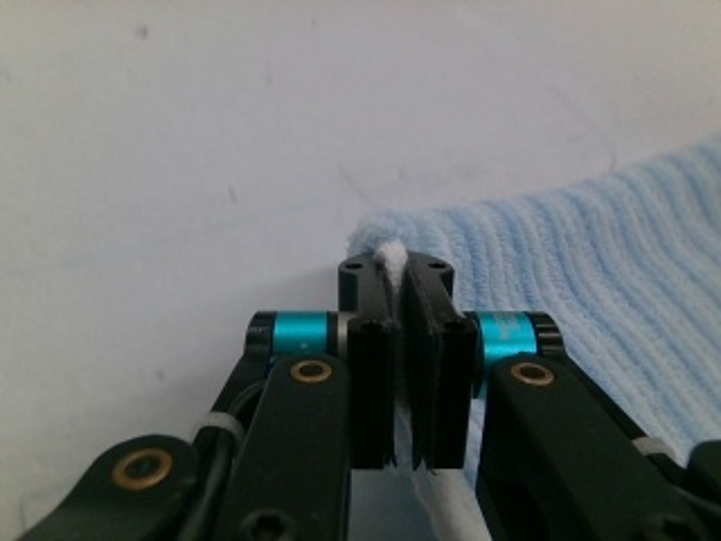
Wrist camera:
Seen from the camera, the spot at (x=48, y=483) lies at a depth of 9.7cm.
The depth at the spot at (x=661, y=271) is 18.5cm.
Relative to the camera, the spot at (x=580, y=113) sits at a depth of 25.5cm.
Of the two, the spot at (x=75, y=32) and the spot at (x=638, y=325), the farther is the spot at (x=75, y=32).
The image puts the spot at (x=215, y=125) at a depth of 17.8cm.
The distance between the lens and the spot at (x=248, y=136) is 17.8cm.
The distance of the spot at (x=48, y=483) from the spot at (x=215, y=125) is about 12.7cm.
